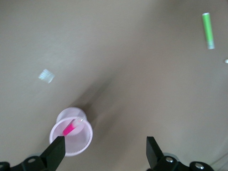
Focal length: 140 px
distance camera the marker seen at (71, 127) roughly 13.7 inches
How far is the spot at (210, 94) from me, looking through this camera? roughly 21.5 inches
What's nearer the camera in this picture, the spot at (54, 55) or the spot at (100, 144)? the spot at (54, 55)
